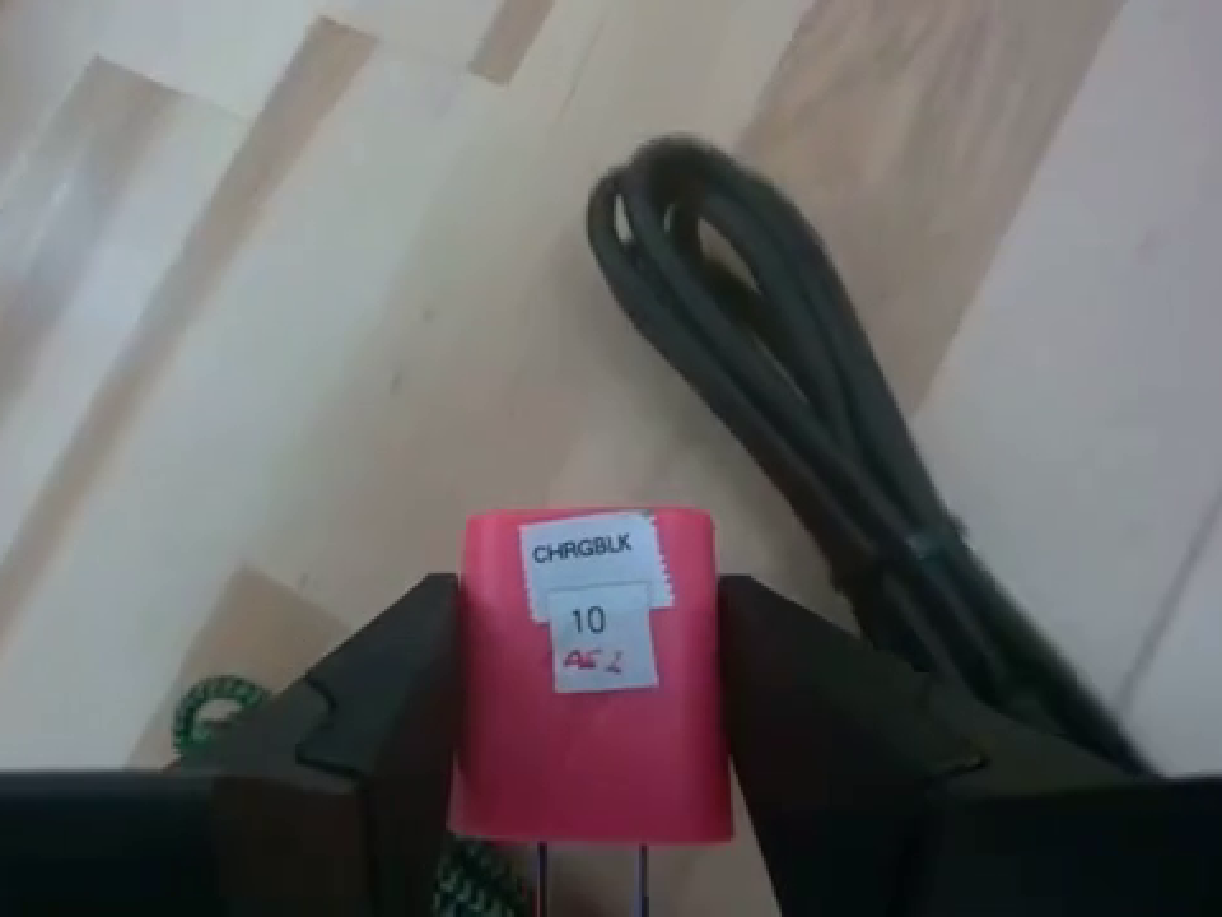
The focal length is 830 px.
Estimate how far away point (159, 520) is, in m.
0.153
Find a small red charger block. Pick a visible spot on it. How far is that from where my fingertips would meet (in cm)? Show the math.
Where the fingertips would meet: at (590, 605), depth ≈ 10.9 cm
Small red charger block: at (594, 742), depth ≈ 9.1 cm
Ahead = object depth - fingertip depth = 9.1 - 10.9 = -1.8 cm
Right of the fingertips ≈ -0.1 cm
Down from the fingertips ≈ 1.2 cm
Total distance = √(ahead² + right² + down²) = √((-1.8)² + (-0.1)² + 1.2²) = 2.2 cm
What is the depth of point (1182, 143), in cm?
13.2
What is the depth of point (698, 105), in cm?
14.9
